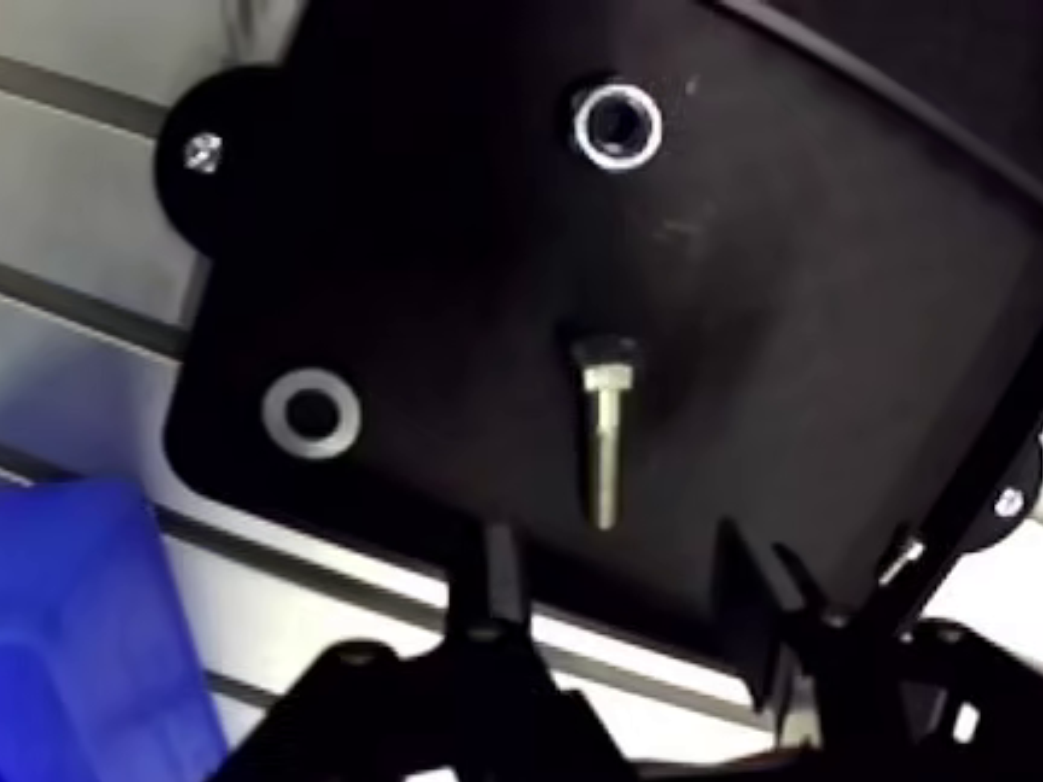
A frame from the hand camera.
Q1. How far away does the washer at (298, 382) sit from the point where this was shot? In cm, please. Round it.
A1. Somewhere near 21cm.

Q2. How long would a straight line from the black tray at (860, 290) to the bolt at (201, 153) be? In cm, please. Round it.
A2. They're about 15cm apart.

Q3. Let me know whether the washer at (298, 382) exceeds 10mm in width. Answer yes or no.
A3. Yes.

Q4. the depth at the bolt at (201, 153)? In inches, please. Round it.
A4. I'd say 7in.

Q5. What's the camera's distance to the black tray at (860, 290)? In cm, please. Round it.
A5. I'd say 20cm.

